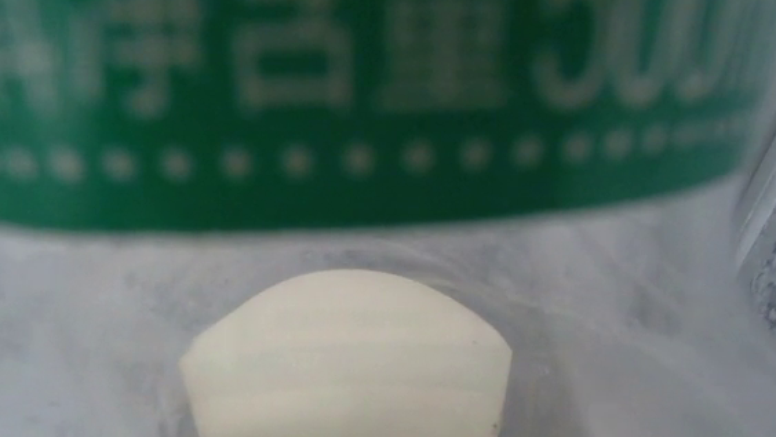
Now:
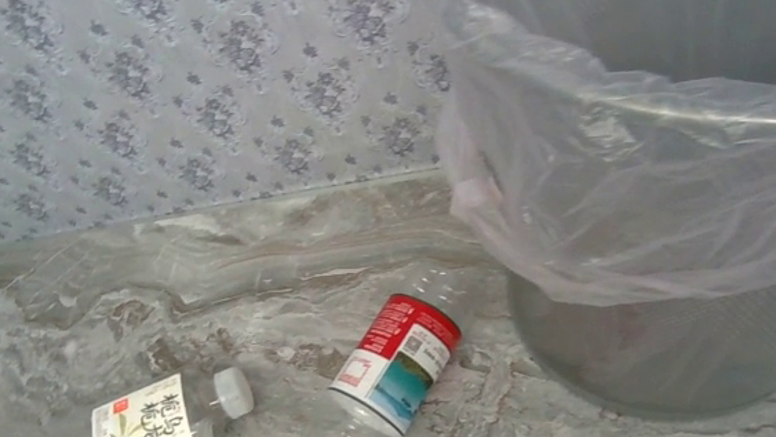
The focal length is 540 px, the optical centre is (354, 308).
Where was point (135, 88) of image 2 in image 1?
out of view
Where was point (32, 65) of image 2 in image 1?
out of view
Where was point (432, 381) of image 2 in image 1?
out of view
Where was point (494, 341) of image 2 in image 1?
out of view
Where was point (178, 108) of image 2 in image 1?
out of view
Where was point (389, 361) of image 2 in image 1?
out of view
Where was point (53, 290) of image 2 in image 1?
out of view
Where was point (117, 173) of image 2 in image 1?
out of view
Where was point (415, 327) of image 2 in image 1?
out of view
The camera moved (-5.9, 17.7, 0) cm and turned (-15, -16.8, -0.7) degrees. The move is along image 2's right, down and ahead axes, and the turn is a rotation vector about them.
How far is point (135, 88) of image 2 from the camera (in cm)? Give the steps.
Same point in image 1: out of view, so can't triangulate
Depth by eye ≈ 51.2 cm
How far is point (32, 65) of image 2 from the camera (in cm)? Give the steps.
Same point in image 1: out of view, so can't triangulate
Depth by eye ≈ 49.5 cm
